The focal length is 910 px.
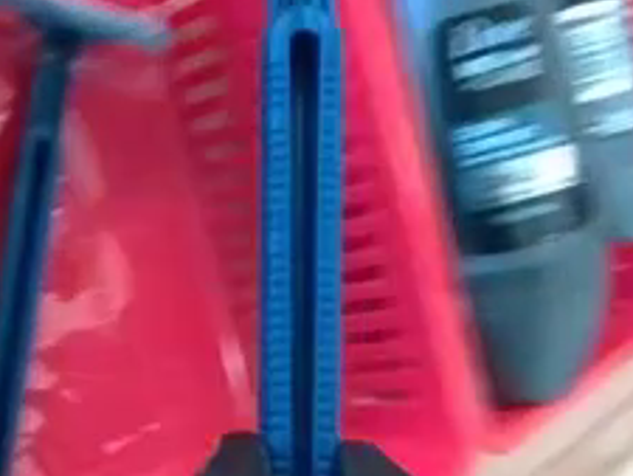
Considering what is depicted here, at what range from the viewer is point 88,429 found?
198 mm

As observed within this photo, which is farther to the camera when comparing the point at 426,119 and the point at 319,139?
the point at 426,119

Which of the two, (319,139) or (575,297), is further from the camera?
(575,297)

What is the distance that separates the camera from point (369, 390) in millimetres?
211

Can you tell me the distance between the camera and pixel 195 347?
0.225 metres

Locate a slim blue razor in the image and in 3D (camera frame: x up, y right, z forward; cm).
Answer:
(296, 226), at (0.1, -0.2, 10.0)

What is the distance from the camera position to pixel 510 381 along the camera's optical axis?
0.739 feet

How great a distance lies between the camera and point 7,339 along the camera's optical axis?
0.186 metres

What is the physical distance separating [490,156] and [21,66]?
0.347 ft

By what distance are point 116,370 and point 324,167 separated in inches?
4.85

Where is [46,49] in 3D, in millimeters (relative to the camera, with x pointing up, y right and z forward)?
(42, -61, 204)

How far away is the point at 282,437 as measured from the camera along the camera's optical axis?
9.7cm

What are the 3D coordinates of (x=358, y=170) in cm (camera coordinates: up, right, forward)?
(1.4, 0.8, 20.3)

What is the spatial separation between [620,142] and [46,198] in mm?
145

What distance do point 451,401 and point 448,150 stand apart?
56 mm

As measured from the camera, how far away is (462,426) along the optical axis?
20.3 centimetres

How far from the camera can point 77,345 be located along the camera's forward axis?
199 millimetres
